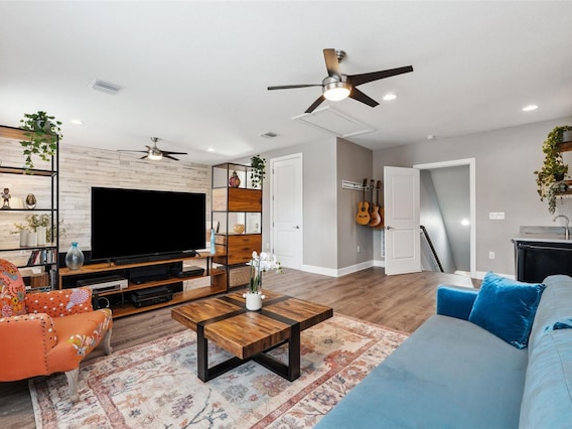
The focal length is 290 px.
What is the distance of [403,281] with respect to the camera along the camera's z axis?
189 inches

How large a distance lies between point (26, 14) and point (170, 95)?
1.43 m

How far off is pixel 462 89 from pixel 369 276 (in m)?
3.17

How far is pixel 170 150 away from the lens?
609 cm

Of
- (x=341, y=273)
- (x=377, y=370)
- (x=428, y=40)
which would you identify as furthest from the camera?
(x=341, y=273)

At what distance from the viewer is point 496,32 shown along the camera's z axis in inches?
88.7

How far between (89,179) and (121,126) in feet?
7.17

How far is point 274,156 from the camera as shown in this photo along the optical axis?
616 cm

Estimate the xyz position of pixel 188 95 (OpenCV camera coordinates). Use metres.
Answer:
(-1.12, -1.37, 3.29)

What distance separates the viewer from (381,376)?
4.22 feet

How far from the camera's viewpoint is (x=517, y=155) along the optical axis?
459cm

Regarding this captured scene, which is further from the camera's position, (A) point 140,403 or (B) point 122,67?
(B) point 122,67

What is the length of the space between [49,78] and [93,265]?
1951 mm

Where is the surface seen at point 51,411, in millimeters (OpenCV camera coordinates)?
(-1343, 1128, 1617)

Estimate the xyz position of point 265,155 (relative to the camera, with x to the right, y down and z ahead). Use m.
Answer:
(-0.46, -1.29, 6.34)

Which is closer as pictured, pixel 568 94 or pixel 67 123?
pixel 568 94

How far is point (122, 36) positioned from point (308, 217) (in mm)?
4092

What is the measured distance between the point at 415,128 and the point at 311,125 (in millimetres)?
1672

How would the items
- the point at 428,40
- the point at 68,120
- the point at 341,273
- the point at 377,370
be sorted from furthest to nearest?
the point at 341,273 > the point at 68,120 > the point at 428,40 > the point at 377,370

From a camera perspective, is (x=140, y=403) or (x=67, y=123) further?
(x=67, y=123)

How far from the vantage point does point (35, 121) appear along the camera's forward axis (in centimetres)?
241

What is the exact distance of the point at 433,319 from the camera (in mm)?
1972

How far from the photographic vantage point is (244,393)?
71.1 inches
